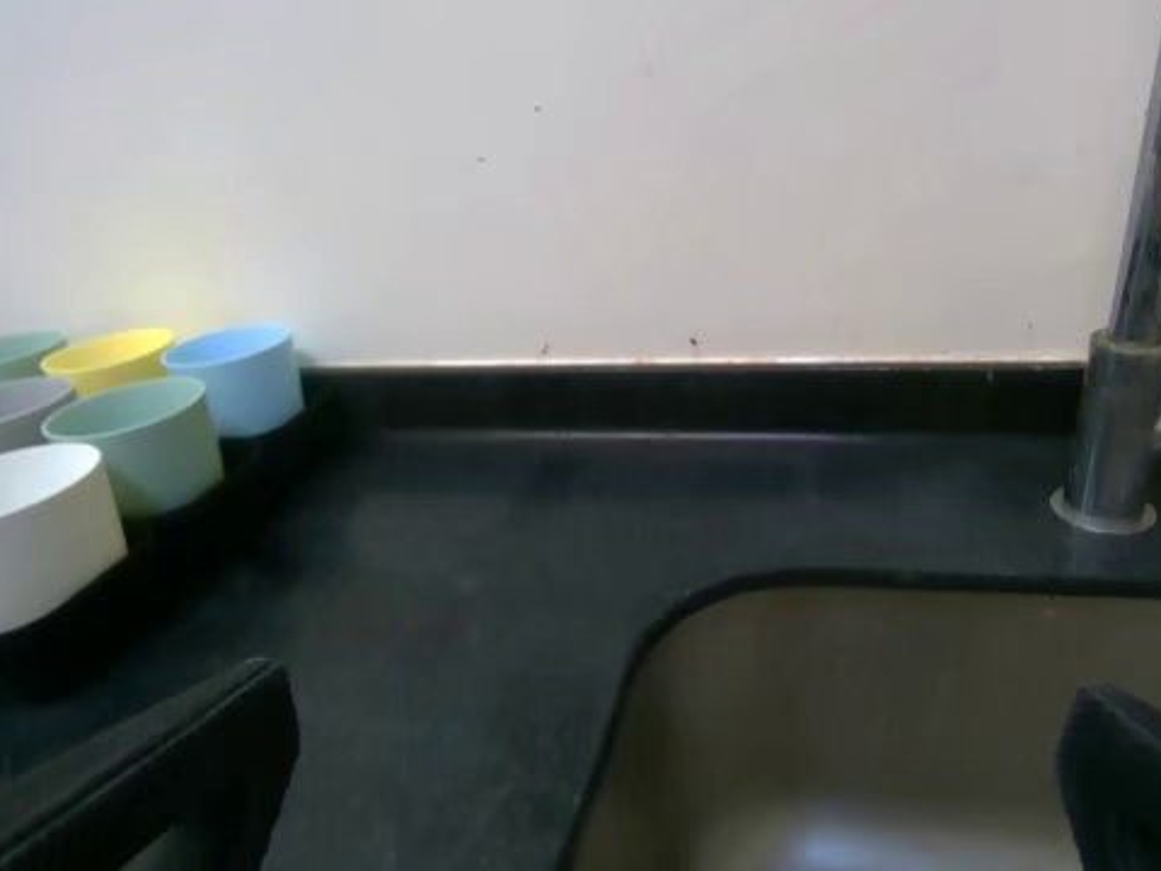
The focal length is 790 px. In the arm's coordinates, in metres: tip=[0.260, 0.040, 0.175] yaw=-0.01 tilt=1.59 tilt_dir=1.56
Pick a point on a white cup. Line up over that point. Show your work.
White cup: pixel (20, 535)
Where the gripper would land: below the image
Gap right in the image ~ -0.288 m
Gap up in the image ~ 0.190 m
Image right, in the arm's axes = (cos(yaw), sin(yaw)) = (cos(-0.01), sin(-0.01)) = (1.000, -0.010)
Image up, in the arm's axes = (-sin(yaw), cos(yaw)) = (0.010, 1.000)
Move = gap right * image right + gap up * image up = -0.288 * (1.000, -0.010) + 0.190 * (0.010, 1.000) = (-0.286, 0.193) m
Target = tip + move = (0.260, 0.040) + (-0.286, 0.193) = (-0.026, 0.233) m
Distance to move = sqrt((-0.286)**2 + 0.193**2) = 0.345 m
Lined up to begin with (within 0.02 m)? 0.345 >= 0.02, so no
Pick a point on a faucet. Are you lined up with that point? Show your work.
Faucet: pixel (1138, 412)
Where the gripper would land: below the image
Gap right in the image ~ 0.189 m
Gap up in the image ~ 0.252 m
Image right, in the arm's axes = (cos(yaw), sin(yaw)) = (cos(-0.01), sin(-0.01)) = (1.000, -0.010)
Image up, in the arm's axes = (-sin(yaw), cos(yaw)) = (0.010, 1.000)
Move = gap right * image right + gap up * image up = 0.189 * (1.000, -0.010) + 0.252 * (0.010, 1.000) = (0.192, 0.250) m
Target = tip + move = (0.260, 0.040) + (0.192, 0.250) = (0.452, 0.290) m
Distance to move = sqrt(0.192**2 + 0.250**2) = 0.315 m
Lined up (within 0.02 m)? 0.315 >= 0.02, so no
